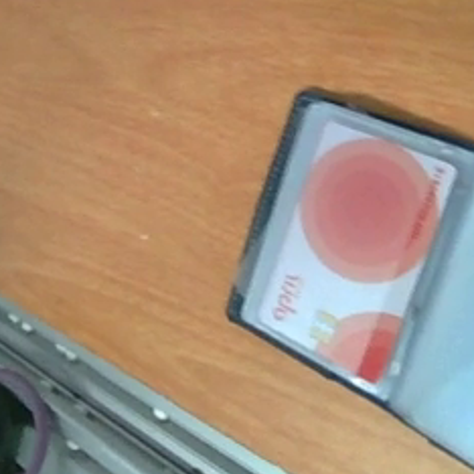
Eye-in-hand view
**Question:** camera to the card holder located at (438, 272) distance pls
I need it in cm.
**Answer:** 27.8

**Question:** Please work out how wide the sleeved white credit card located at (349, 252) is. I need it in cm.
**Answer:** 6.4

